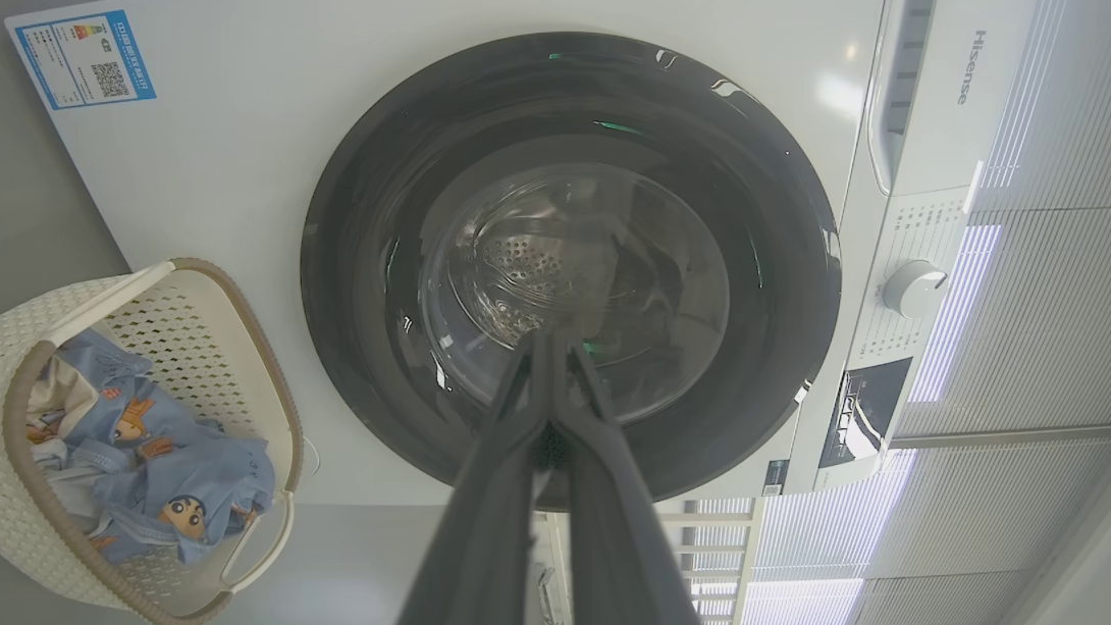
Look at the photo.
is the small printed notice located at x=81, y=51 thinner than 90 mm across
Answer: Yes.
